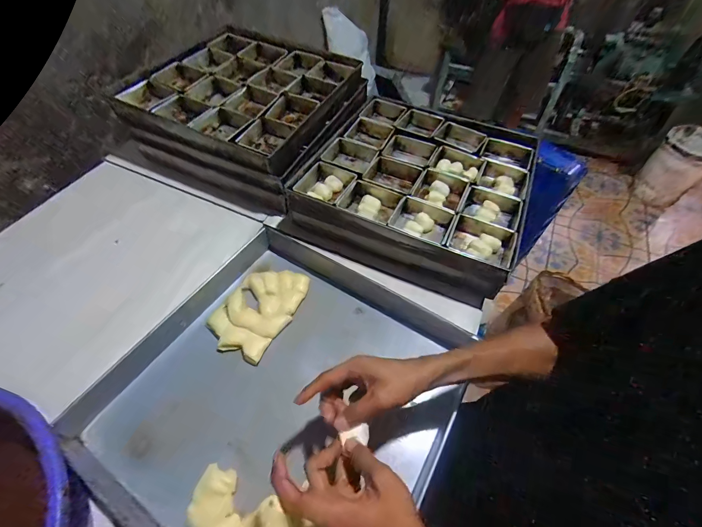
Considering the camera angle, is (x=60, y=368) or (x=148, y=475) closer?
(x=148, y=475)

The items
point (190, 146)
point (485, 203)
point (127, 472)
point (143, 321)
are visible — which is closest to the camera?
point (127, 472)

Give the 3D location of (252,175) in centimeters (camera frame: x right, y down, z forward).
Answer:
(-21.3, -19.0, 68.9)

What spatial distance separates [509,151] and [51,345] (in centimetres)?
112.2

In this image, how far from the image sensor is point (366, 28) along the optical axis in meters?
2.314

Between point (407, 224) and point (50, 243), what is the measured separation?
31.00 inches

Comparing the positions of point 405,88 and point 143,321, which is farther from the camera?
point 405,88

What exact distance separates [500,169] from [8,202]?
55.64 inches

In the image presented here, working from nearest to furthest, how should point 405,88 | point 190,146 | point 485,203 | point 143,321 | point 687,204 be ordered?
point 485,203
point 190,146
point 143,321
point 687,204
point 405,88

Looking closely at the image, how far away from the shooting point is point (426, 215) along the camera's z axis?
0.624 metres

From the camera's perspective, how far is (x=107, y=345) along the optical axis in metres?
0.750

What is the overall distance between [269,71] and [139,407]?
84.1 cm

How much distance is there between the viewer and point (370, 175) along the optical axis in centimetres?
71.0

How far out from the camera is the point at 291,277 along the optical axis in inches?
24.28

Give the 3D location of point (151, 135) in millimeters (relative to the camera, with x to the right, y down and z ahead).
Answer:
(-478, -305, 763)

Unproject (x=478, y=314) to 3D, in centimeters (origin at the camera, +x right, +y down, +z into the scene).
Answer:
(24.0, 9.5, 59.9)

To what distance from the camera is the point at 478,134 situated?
0.782m

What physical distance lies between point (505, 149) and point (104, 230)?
98.1cm

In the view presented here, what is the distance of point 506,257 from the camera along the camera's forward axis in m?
0.582

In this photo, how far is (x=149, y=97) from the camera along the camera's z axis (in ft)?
2.643

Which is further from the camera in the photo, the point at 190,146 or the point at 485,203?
the point at 190,146

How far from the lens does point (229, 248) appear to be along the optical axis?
2.570 feet

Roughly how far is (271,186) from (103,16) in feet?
3.603
